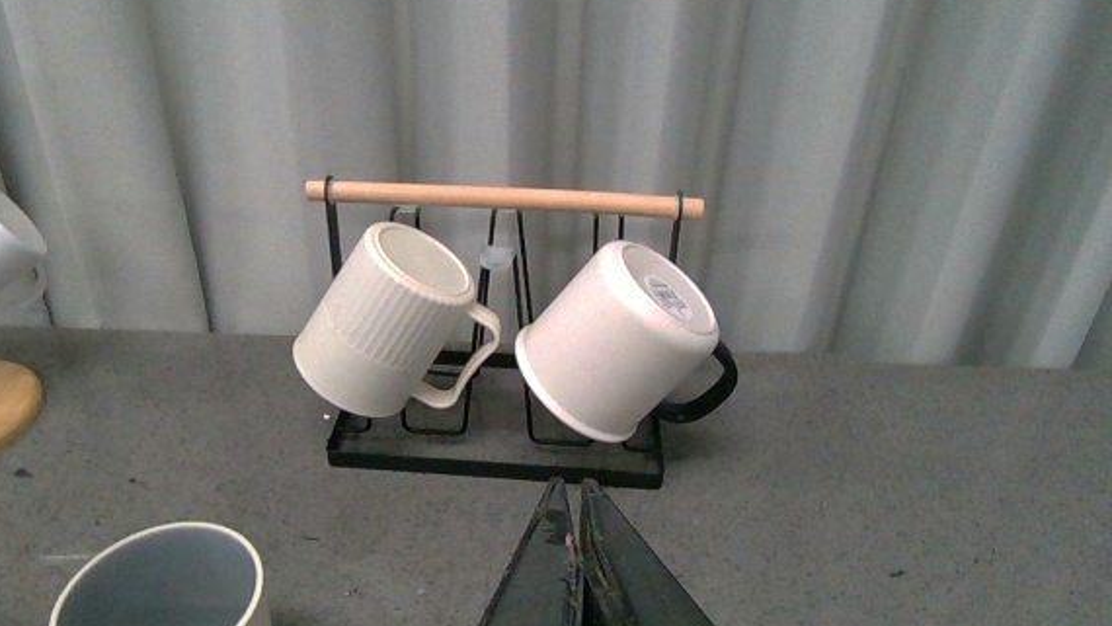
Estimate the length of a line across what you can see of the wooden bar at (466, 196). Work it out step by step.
Real size ≈ 24.9 cm
Edge pixels: (305, 188), (702, 208)
Apparent size = √((702 − 305)² + (208 − 188)²) = 398 px
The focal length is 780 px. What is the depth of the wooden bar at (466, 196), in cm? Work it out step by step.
Distance = focal length × real size / apparent size = 780 × 24.9 / 398 = 48.8 cm
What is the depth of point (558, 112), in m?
0.609
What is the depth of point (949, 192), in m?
0.591
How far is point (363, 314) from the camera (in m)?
0.444
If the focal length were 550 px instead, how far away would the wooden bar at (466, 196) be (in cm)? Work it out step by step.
Distance = focal length × real size / apparent size = 550 × 24.9 / 398 = 34.4 cm
